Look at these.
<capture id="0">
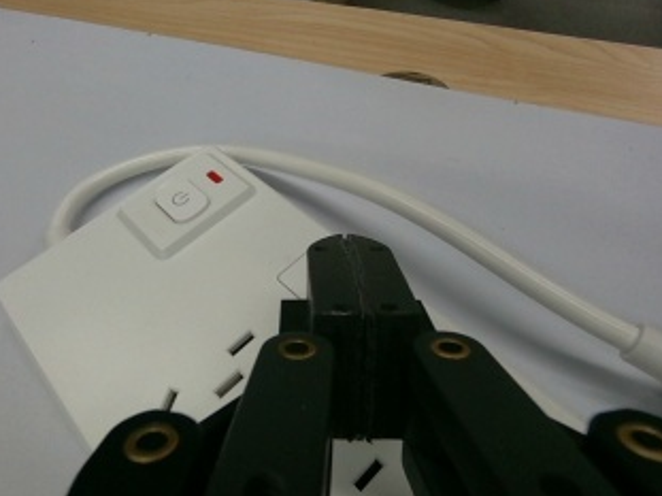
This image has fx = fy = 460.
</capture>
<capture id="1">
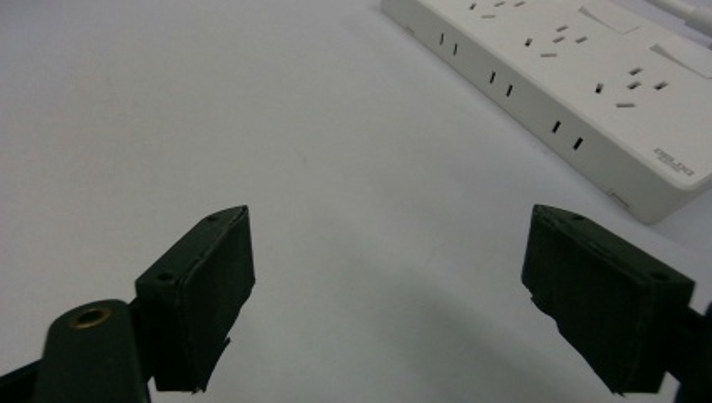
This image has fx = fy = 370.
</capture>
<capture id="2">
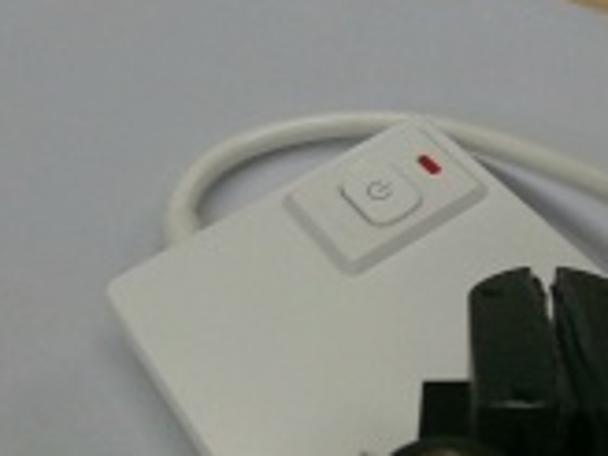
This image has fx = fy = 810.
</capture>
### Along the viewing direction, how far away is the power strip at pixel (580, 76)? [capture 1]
The power strip at pixel (580, 76) sits about 172 millimetres away.

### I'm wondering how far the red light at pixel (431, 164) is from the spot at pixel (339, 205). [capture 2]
roughly 24 millimetres

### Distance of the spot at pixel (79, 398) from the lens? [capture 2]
Its depth is about 195 millimetres.

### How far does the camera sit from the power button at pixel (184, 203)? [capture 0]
The power button at pixel (184, 203) sits about 146 millimetres away.

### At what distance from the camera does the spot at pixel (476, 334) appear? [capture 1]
About 131 millimetres.

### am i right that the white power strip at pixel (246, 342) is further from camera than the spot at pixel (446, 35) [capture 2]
No.

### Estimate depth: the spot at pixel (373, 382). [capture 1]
That's 124 millimetres.

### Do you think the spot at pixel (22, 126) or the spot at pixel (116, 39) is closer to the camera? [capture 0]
That's the spot at pixel (22, 126).

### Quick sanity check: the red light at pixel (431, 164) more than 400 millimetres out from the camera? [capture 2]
No.

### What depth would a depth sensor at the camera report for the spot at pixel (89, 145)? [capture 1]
Roughly 199 millimetres.

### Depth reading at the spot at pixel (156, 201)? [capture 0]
Depth: 147 millimetres.

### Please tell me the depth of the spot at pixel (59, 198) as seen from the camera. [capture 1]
The depth is 178 millimetres.

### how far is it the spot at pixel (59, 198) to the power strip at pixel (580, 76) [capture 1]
Estimated: 259 millimetres.

